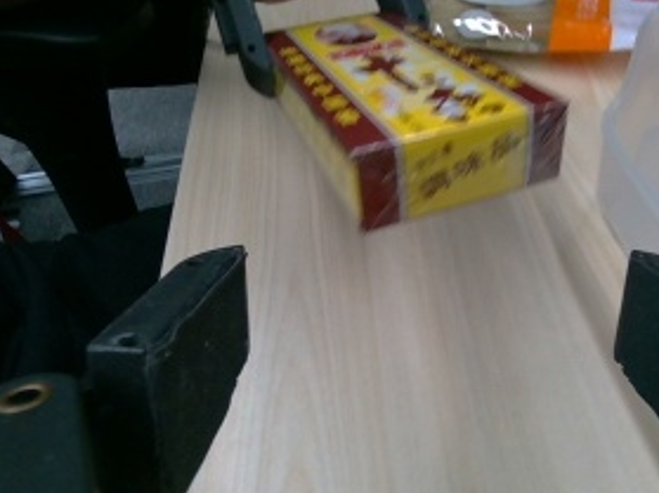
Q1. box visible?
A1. yes

